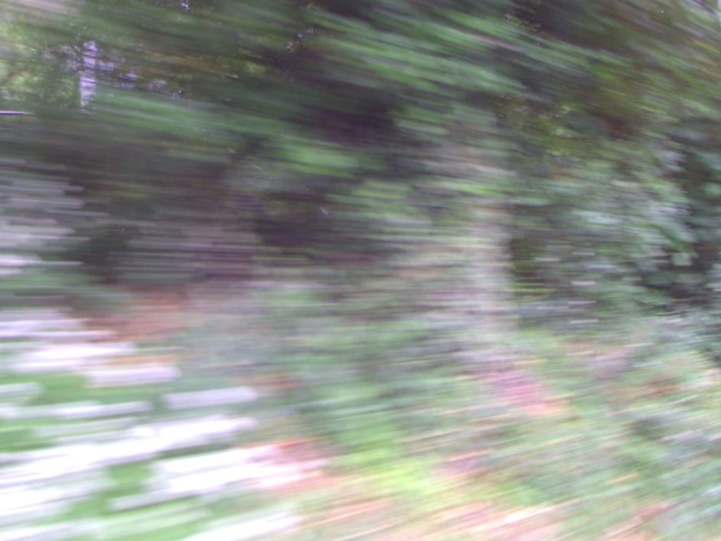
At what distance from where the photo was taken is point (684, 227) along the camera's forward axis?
1005 centimetres

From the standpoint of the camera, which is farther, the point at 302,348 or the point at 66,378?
the point at 302,348

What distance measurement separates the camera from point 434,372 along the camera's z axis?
4618mm

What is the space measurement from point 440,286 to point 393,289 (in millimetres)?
253

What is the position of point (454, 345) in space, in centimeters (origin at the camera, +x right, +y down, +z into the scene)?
(49, 39, 472)

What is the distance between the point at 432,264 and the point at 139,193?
239 cm

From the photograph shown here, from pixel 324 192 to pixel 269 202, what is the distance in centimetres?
129

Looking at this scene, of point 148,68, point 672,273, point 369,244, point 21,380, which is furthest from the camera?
point 672,273

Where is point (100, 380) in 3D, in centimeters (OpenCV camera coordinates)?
(-123, 51, 393)

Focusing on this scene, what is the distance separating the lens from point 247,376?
433 cm

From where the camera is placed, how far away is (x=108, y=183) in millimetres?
5044

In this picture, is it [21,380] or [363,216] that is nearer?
[21,380]

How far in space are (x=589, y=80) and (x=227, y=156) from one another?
2.38 metres

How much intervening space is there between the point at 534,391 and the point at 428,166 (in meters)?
1.40

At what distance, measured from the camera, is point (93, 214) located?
5027 millimetres

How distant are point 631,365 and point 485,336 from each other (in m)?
1.27

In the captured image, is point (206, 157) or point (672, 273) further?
point (672, 273)

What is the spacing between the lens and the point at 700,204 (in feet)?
30.6

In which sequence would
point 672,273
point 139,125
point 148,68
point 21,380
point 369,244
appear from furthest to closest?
point 672,273 > point 369,244 > point 148,68 > point 139,125 > point 21,380

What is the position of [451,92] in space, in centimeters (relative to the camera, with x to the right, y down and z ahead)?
(47, -90, 463)

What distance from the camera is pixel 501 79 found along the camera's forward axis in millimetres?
4547

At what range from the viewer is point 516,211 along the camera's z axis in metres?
5.79

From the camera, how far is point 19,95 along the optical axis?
401cm
